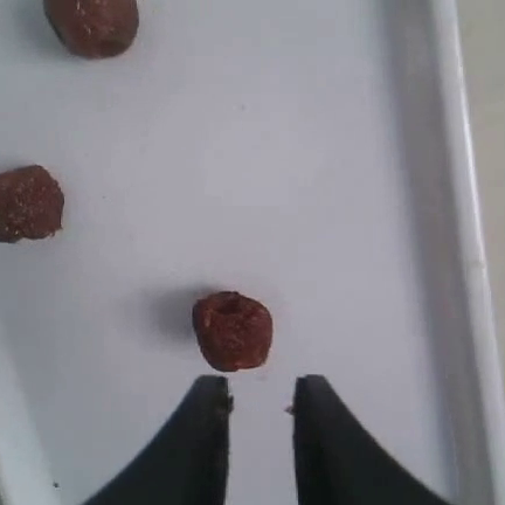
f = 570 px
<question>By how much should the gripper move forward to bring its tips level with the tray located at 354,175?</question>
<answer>Something like 0.075 m.</answer>
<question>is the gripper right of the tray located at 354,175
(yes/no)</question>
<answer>no</answer>
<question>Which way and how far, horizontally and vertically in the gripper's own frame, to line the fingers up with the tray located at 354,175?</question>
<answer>Go 0.029 m to the right and 0.035 m up.</answer>
